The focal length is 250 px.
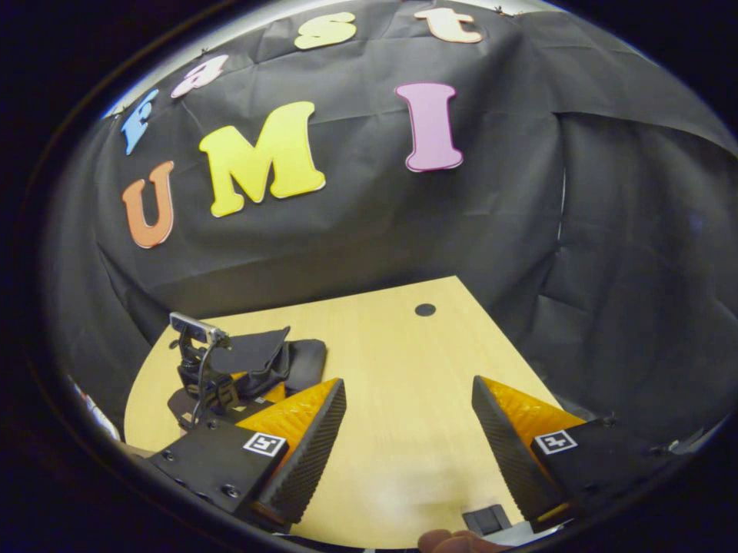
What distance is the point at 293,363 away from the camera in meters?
0.505

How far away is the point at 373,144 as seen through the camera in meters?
0.555

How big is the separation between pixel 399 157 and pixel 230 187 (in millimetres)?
485

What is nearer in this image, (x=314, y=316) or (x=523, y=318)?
(x=314, y=316)

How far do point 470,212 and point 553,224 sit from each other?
33.0 cm

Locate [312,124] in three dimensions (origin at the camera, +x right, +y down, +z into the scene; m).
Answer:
(-0.169, -0.452, 0.523)

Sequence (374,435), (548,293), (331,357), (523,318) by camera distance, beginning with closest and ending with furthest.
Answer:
1. (374,435)
2. (331,357)
3. (548,293)
4. (523,318)

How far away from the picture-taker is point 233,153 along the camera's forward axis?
0.540m

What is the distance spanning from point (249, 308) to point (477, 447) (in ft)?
2.622

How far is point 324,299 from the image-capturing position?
31.06 inches

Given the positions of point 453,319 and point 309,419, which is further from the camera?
point 453,319

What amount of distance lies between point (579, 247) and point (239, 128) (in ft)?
3.827

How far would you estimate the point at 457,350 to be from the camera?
1.534 feet

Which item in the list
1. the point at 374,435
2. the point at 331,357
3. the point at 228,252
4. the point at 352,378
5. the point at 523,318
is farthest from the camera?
the point at 523,318

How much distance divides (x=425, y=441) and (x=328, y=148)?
746mm

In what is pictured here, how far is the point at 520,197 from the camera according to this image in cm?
63.4

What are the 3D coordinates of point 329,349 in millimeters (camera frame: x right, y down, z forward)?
(-99, 197, 561)

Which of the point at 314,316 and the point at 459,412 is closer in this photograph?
the point at 459,412

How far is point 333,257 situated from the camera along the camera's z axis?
2.340 feet

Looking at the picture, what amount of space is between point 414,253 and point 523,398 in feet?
2.160

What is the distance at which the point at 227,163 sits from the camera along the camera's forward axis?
55.1 cm

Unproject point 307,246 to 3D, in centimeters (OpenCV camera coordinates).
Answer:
(-17.7, -9.6, 68.7)

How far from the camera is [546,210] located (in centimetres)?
64.1
